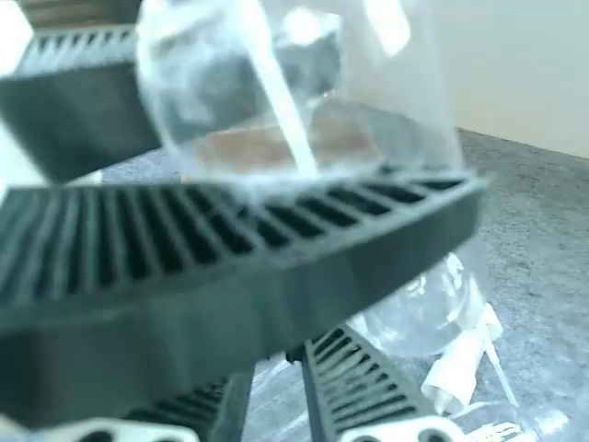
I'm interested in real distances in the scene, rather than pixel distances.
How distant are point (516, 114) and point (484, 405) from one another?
31.2 cm

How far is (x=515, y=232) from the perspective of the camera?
0.318m

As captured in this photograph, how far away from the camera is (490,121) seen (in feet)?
1.428

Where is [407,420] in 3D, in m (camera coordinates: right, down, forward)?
(0.019, 0.038, 0.079)

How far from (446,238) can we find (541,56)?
0.409 meters

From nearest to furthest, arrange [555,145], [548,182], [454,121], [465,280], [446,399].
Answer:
[446,399]
[465,280]
[548,182]
[555,145]
[454,121]

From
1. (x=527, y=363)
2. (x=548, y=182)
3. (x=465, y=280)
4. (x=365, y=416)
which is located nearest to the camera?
(x=365, y=416)

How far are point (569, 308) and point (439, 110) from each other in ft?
0.885

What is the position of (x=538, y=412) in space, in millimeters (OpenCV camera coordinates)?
(116, 95, 206)

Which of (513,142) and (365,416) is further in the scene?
(513,142)

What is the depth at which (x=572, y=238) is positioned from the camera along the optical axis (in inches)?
12.15

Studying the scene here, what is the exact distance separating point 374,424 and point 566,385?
19.2 cm

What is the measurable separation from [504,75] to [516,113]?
0.039m

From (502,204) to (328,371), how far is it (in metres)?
0.302

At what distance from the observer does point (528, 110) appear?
0.408 metres

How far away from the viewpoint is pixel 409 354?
0.779ft

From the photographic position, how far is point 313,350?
0.100 m

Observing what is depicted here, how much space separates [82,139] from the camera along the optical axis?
0.287 feet

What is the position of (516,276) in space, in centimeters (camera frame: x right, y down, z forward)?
(14.3, 3.7, 28.1)

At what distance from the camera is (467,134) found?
1.466ft

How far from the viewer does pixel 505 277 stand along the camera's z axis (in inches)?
11.07

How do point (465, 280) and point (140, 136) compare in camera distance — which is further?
point (465, 280)

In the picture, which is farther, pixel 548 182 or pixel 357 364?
pixel 548 182
